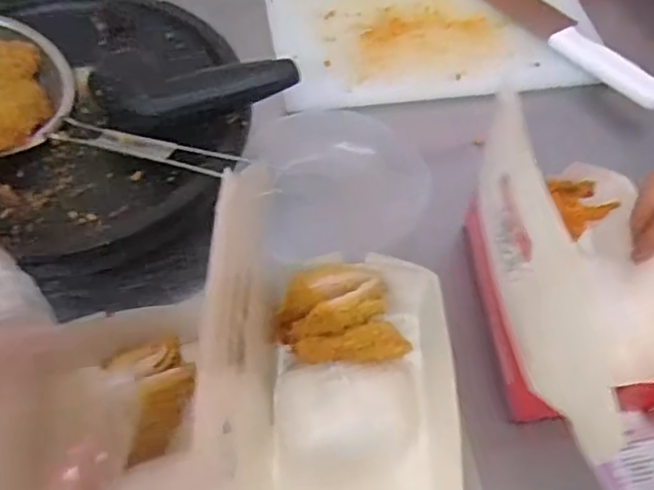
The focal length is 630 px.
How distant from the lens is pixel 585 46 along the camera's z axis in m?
0.618

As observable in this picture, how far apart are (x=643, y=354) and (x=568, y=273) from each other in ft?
0.254

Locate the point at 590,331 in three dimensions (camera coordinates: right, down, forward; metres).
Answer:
(0.196, 0.064, 0.461)

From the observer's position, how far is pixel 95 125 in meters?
0.525

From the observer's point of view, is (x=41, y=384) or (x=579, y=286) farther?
(x=579, y=286)

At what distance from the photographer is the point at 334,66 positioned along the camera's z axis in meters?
0.611

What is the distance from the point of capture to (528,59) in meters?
0.627

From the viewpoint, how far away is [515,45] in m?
0.631

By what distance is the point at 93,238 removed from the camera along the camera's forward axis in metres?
0.463

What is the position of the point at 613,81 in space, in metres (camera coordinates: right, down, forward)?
(0.277, -0.158, 0.600)

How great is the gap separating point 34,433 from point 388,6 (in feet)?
1.891

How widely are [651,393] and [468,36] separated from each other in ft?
1.254

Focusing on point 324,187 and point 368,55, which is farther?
point 368,55

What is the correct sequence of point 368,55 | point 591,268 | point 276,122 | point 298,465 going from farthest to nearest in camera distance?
1. point 368,55
2. point 276,122
3. point 591,268
4. point 298,465

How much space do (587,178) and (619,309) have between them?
0.363ft

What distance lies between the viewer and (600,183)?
49.6 cm

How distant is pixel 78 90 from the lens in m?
0.538

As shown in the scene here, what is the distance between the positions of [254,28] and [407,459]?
0.444 meters

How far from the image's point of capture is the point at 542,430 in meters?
0.451

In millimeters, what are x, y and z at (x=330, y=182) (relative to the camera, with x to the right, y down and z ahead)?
(3, -51, 507)

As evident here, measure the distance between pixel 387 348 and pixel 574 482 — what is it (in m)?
0.165

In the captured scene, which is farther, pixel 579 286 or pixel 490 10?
pixel 490 10

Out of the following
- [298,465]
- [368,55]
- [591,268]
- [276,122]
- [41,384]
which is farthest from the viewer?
[368,55]
